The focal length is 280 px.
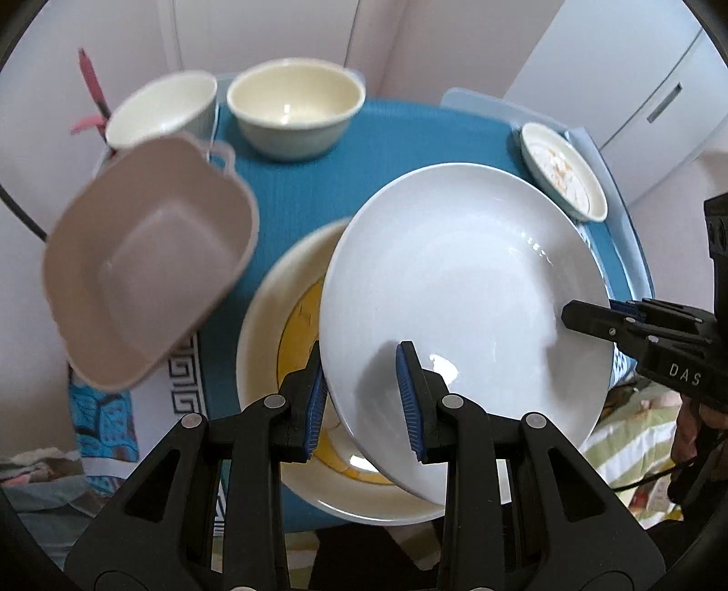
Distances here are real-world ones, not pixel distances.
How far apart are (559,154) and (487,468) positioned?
56.1 cm

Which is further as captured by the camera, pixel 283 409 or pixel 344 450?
pixel 344 450

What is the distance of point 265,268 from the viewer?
230 mm

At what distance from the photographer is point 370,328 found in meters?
0.133

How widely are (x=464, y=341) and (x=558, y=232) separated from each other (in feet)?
0.332

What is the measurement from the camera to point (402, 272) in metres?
0.145

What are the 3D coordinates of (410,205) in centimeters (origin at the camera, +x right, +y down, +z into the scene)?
(2.4, -4.2, 14.0)

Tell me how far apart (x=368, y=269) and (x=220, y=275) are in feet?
0.488

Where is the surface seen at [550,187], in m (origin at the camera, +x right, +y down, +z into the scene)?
(0.286, -0.151, 0.338)

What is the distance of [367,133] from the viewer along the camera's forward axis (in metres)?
0.305

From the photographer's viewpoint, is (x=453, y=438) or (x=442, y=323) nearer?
(x=453, y=438)

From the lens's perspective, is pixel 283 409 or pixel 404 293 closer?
pixel 283 409

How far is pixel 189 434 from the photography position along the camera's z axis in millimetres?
58

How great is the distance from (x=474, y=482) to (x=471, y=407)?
0.097 feet

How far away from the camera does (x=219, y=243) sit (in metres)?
0.224

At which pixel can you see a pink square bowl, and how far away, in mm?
(145, 282), 196 mm

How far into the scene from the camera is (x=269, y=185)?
25.7 cm

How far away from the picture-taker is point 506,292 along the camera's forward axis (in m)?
0.156
